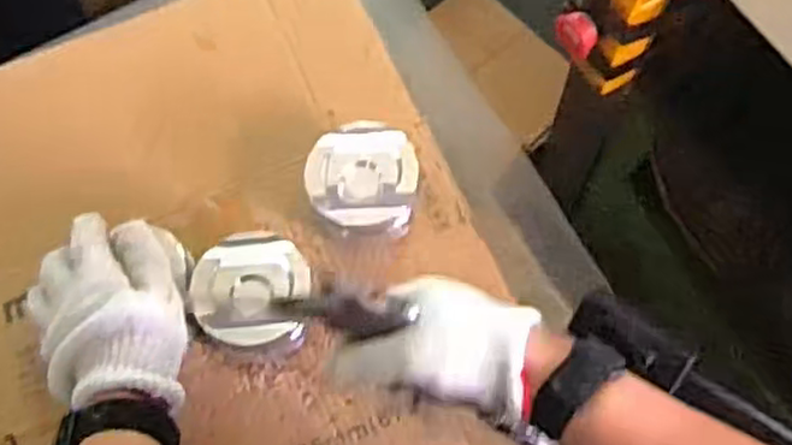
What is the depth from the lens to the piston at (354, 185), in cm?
62.5
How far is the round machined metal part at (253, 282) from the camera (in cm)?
60.2
